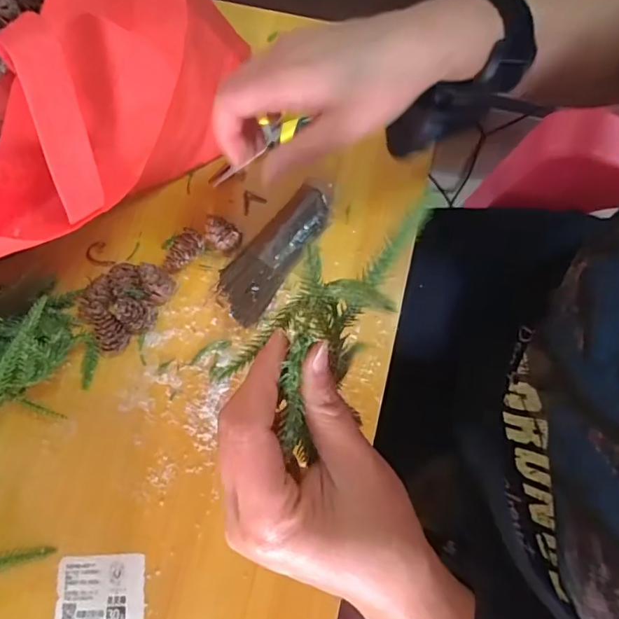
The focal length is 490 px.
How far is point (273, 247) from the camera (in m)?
0.36
